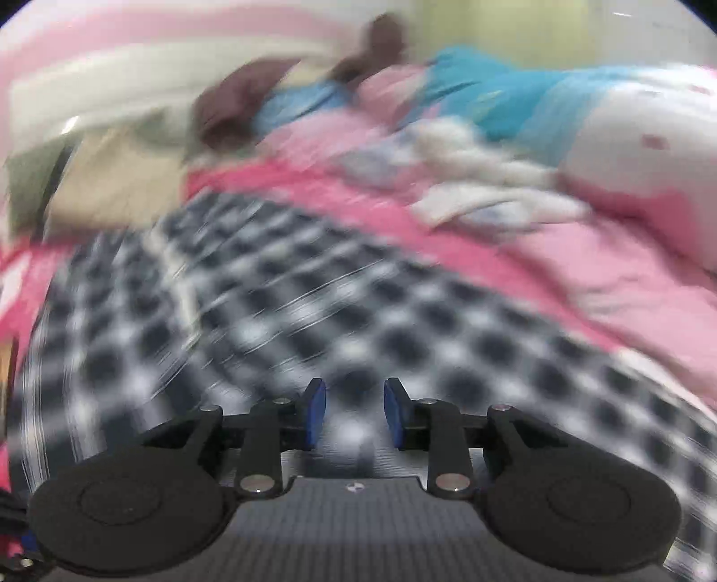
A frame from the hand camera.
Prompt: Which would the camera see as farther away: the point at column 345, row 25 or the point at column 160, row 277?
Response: Looks like the point at column 345, row 25.

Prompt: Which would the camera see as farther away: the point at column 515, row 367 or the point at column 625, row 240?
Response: Looks like the point at column 625, row 240.

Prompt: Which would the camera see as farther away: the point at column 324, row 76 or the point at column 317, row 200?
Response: Looks like the point at column 324, row 76.

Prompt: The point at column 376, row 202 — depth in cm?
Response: It's about 53.0cm away.

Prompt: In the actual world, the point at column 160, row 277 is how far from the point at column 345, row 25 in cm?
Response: I get 147.8cm.

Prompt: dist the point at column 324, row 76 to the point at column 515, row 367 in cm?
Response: They're about 107.2cm apart.

